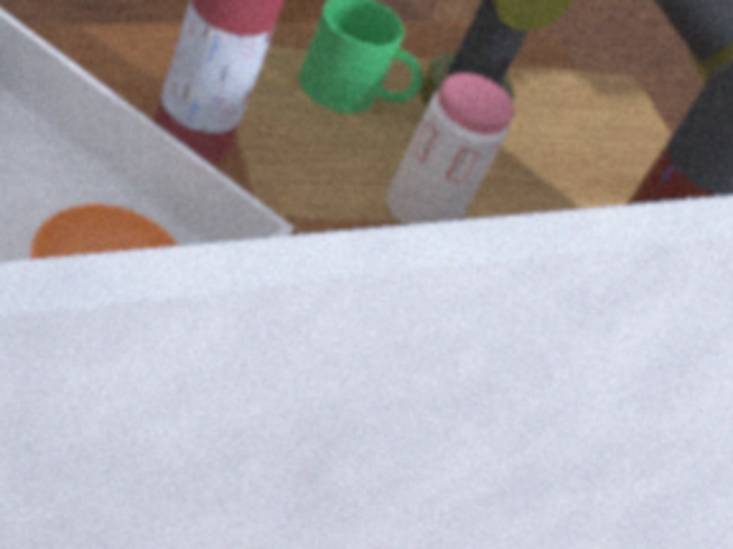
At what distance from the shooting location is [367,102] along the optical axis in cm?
133.5

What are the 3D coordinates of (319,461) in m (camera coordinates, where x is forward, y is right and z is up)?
(0.519, -0.019, -0.073)

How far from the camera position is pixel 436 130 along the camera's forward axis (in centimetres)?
116.6

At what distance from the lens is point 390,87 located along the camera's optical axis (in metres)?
1.39

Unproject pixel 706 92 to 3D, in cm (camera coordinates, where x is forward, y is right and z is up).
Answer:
(114.2, 28.6, 15.5)

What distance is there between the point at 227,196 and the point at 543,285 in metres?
0.64

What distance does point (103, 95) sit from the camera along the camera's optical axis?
3.660 ft

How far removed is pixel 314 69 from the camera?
1310mm

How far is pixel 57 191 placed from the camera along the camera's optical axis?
111.6 cm

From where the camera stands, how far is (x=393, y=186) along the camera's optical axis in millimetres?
1237

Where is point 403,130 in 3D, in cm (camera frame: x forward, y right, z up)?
(134.2, 3.7, 14.6)

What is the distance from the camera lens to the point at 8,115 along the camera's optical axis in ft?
3.81

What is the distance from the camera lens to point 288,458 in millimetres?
507
